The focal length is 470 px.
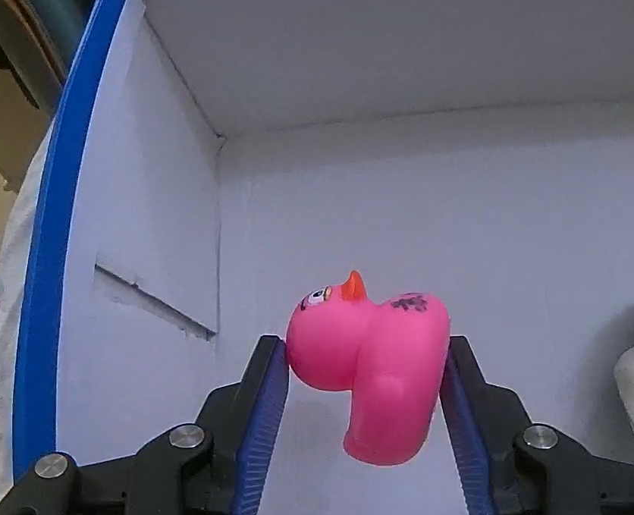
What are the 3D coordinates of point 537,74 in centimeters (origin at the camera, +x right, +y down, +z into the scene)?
(10.7, -8.9, 19.7)

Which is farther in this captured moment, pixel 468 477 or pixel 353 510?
pixel 353 510

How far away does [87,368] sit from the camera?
108 mm

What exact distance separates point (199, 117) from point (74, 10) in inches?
12.87

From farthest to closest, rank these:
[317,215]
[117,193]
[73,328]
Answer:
[317,215]
[117,193]
[73,328]

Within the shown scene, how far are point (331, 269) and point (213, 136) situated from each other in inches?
3.68

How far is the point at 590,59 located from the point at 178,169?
198mm

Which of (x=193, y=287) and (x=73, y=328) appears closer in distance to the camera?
(x=73, y=328)

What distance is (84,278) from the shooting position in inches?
4.41

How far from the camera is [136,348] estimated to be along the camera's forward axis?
136 millimetres

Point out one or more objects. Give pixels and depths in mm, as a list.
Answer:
- white blue-rimmed cardboard box (444, 73): 199 mm
- pink rubber duck (371, 372): 102 mm

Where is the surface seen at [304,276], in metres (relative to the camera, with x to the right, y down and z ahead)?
(-0.006, 0.009, 0.210)

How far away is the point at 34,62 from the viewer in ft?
1.288

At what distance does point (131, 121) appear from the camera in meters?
0.146

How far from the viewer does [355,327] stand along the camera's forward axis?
11.0 centimetres

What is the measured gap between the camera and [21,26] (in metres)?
0.346

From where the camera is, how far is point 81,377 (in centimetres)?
10.5

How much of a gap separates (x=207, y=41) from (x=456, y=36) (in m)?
0.106
